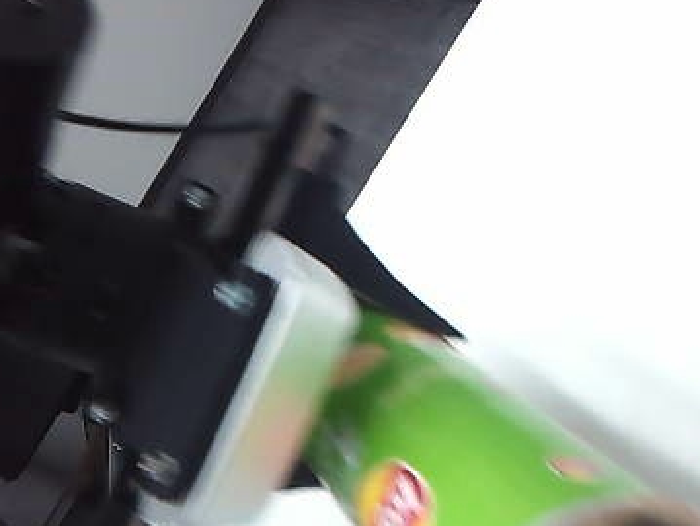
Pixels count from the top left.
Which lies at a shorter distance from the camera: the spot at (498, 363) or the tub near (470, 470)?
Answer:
The tub near (470, 470) is nearer the lens.
